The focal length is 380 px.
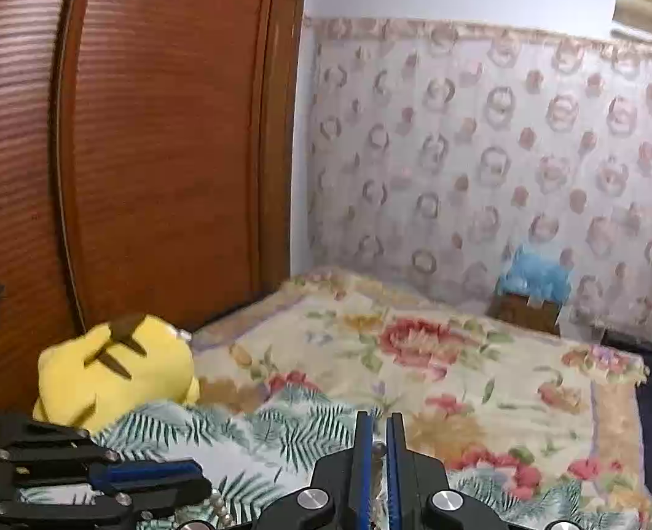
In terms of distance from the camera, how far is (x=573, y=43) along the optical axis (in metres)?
1.37

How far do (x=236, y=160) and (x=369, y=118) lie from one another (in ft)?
3.51

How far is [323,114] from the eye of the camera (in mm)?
2168

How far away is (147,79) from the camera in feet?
2.79

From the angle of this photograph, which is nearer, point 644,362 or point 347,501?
point 347,501

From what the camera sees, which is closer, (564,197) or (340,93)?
(564,197)

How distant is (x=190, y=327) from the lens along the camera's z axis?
1183 millimetres

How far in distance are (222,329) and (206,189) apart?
0.44 metres

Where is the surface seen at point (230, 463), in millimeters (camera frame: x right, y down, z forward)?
(-109, 207, 360)

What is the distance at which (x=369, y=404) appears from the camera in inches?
33.45

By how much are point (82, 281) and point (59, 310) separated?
98mm

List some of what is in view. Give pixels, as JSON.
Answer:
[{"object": "wooden wardrobe", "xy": [74, 133]}]

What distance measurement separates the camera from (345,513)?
7.1 centimetres

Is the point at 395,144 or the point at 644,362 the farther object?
the point at 395,144

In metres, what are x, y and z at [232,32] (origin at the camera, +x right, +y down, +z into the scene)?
(-0.326, -0.769, 1.045)

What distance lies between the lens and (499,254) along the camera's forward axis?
1865 mm

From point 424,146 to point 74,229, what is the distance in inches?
66.71

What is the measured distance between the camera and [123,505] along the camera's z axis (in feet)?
0.40
